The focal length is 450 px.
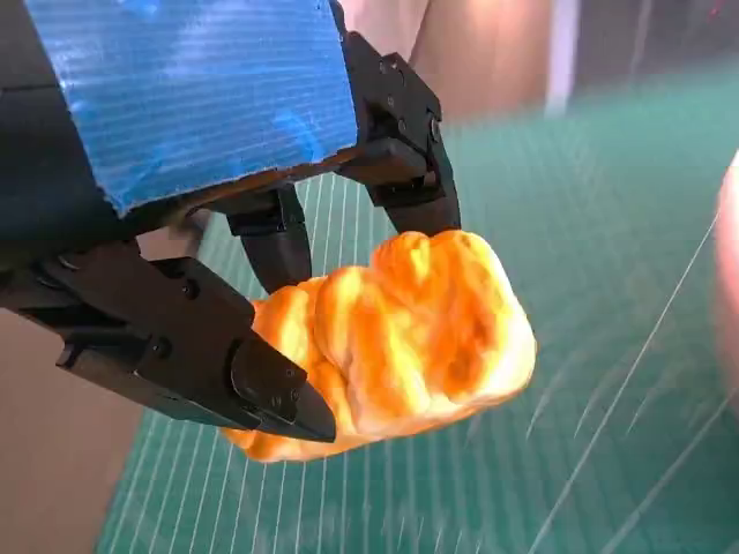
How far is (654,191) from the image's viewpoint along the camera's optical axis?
0.26 m

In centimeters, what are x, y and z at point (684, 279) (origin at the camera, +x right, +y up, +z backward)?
(15.6, 0.0, -22.2)

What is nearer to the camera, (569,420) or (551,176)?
(569,420)

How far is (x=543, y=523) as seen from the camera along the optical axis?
0.557ft

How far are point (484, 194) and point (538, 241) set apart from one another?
5.4cm

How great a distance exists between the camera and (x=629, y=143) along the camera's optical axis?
0.968 feet

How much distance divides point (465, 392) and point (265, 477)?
0.13 metres

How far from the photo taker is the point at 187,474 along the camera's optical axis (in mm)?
217

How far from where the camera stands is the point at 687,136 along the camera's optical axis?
287 millimetres

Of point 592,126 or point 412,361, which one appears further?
point 592,126

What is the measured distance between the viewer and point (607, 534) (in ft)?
0.53

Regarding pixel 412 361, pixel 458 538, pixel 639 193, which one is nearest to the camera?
pixel 412 361

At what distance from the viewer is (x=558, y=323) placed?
223 millimetres

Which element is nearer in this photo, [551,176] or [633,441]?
[633,441]

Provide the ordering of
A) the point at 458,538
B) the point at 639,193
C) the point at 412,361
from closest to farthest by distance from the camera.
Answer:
the point at 412,361 → the point at 458,538 → the point at 639,193

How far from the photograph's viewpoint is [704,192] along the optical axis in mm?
254

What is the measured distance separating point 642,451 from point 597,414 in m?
0.02

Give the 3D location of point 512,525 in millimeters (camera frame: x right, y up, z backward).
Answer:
(55, -94, -172)

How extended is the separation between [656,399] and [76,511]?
0.27 metres

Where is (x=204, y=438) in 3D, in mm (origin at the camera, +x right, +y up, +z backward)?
(-82, -80, -227)

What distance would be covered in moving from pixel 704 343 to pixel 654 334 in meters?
0.02

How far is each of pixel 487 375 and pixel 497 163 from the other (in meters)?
0.23

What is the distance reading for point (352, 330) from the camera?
0.416 ft
